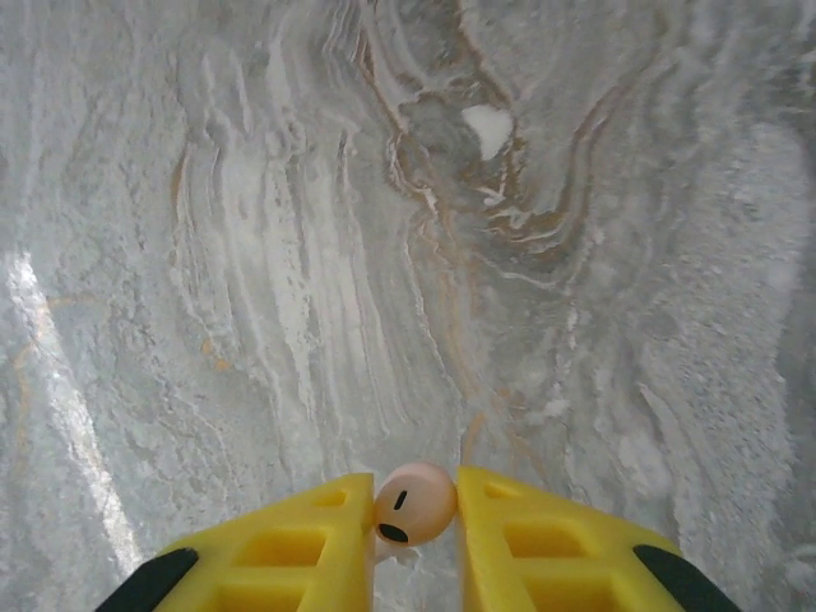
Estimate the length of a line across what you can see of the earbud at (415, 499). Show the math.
Real size ≈ 1.4 cm
Edges: (415, 463), (415, 546)
Size in the image = 546 - 463 = 83 px
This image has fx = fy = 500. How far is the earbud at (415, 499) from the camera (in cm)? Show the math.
Distance from the camera = focal length · real size / size in the image = 500 · 1.4 / 83 = 8.4 cm
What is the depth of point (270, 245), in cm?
16.9
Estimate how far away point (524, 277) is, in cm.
17.9
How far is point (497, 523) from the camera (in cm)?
7.0
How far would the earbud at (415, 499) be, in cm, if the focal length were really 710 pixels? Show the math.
Distance from the camera = focal length · real size / size in the image = 710 · 1.4 / 83 = 12.0 cm
